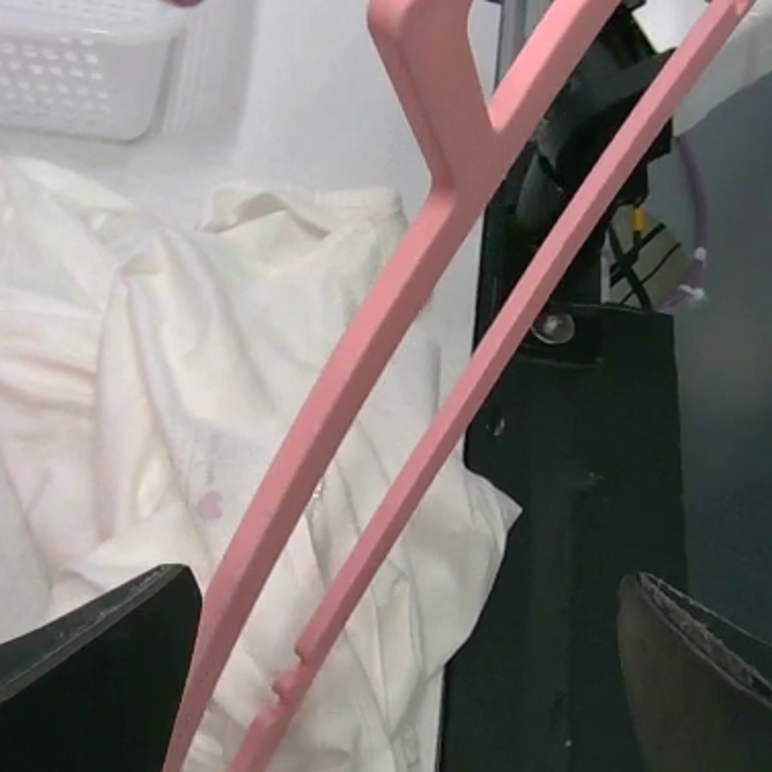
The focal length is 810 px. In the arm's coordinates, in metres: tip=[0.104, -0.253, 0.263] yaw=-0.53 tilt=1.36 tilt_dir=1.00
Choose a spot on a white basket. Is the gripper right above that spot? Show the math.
White basket: pixel (64, 66)
Spot straight below the gripper: (332, 733)
Gap right in the picture ≈ -0.170 m
Gap up in the picture ≈ 0.356 m
Picture right, in the arm's axes = (cos(yaw), sin(yaw)) = (cos(-0.53), sin(-0.53)) = (0.863, -0.506)
Picture up, in the arm's axes = (-sin(yaw), cos(yaw)) = (0.506, 0.863)
Move = gap right * picture right + gap up * picture up = -0.170 * (0.863, -0.506) + 0.356 * (0.506, 0.863) = (0.033, 0.393) m
Goal = tip + move = (0.104, -0.253) + (0.033, 0.393) = (0.137, 0.140) m
Distance to move = sqrt(0.033^2 + 0.393^2) = 0.394 m
Lined up (within 0.02 m)? 0.394 >= 0.02, so no
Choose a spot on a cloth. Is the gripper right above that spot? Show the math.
Cloth: pixel (146, 358)
Spot straight below the gripper: (332, 733)
Gap right in the picture ≈ -0.095 m
Gap up in the picture ≈ 0.175 m
Picture right, in the arm's axes = (cos(yaw), sin(yaw)) = (cos(-0.53), sin(-0.53)) = (0.863, -0.506)
Picture up, in the arm's axes = (-sin(yaw), cos(yaw)) = (0.506, 0.863)
Move = gap right * picture right + gap up * picture up = -0.095 * (0.863, -0.506) + 0.175 * (0.506, 0.863) = (0.007, 0.199) m
Goal = tip + move = (0.104, -0.253) + (0.007, 0.199) = (0.111, -0.054) m
Distance to move = sqrt(0.007^2 + 0.199^2) = 0.199 m
Lined up (within 0.02 m)? 0.199 >= 0.02, so no
